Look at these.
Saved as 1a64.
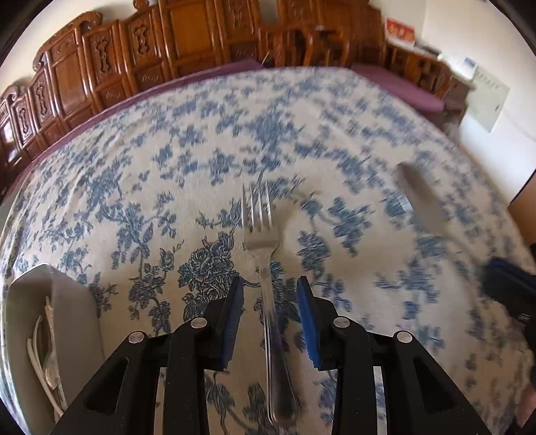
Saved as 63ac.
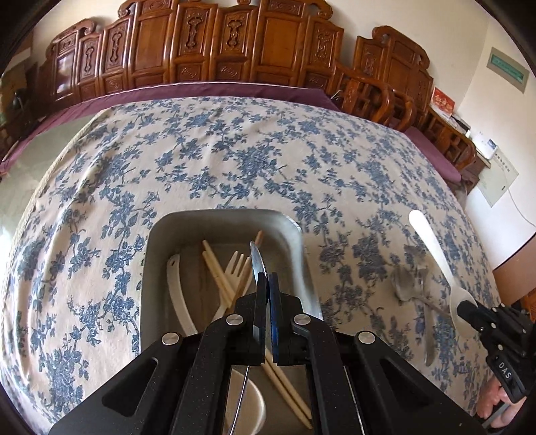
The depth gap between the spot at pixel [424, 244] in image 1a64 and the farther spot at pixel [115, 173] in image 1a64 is 73 millimeters.
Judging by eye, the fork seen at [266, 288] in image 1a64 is 139 millimeters from the camera.
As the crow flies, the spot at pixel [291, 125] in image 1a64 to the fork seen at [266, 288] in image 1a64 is 209 millimeters.
